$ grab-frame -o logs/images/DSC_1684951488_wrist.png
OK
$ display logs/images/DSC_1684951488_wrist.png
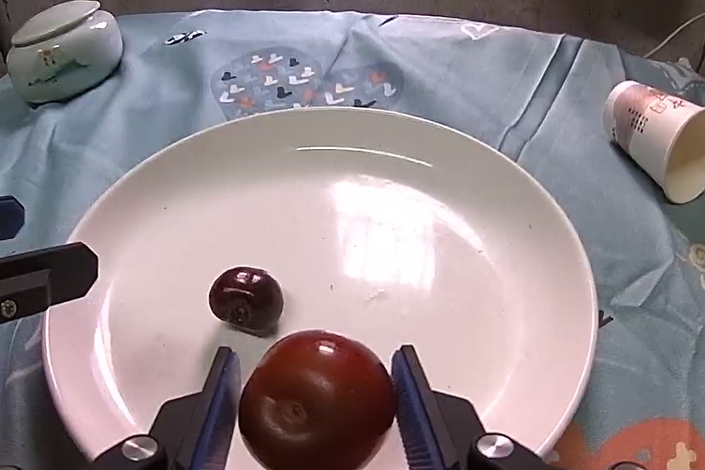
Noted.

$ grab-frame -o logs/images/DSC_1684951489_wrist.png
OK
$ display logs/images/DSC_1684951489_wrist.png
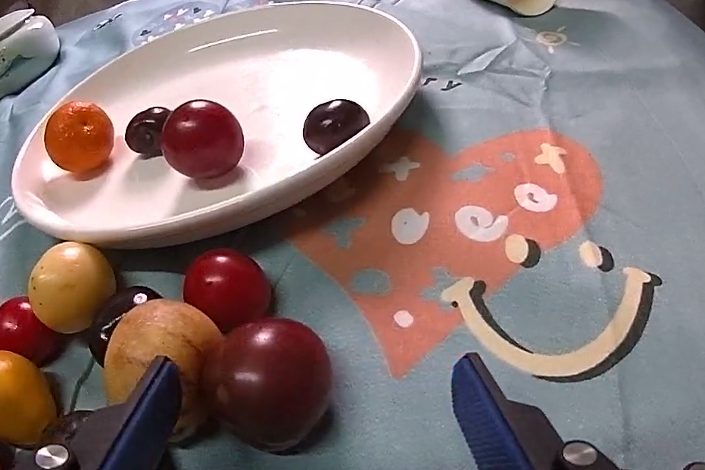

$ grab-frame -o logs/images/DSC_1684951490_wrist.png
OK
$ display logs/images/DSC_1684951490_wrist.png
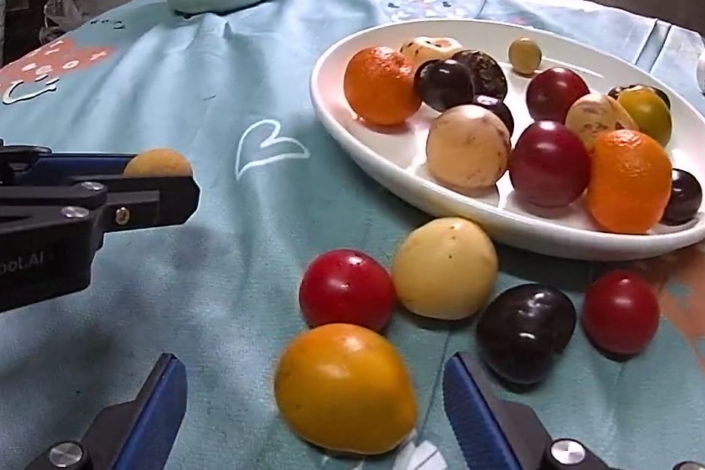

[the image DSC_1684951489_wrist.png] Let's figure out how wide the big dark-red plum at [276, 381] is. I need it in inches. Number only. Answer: 1.4
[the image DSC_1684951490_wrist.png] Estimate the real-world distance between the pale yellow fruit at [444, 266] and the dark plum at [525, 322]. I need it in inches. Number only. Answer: 1.3
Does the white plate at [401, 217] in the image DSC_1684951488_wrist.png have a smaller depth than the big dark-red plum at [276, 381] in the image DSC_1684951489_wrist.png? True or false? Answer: false
